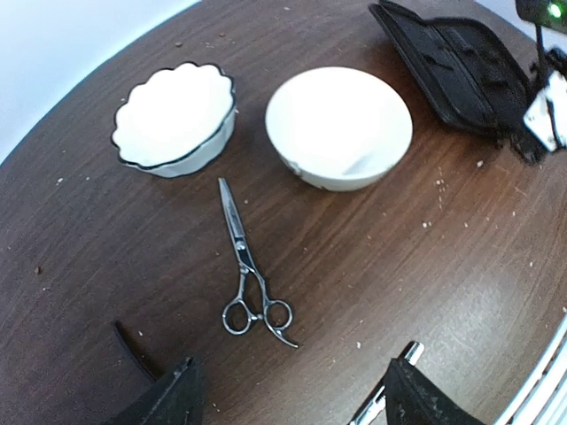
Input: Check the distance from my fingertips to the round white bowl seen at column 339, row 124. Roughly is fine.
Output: 243 millimetres
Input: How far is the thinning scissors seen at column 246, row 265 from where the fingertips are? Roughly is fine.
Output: 166 millimetres
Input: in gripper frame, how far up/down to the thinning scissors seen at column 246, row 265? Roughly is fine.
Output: Down: 52 millimetres
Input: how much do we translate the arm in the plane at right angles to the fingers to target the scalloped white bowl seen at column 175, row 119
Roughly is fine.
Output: Left: 133 millimetres, up: 66 millimetres
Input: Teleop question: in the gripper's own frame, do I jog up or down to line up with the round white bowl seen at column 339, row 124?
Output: Up
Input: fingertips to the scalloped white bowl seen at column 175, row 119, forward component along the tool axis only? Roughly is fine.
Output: 261 millimetres
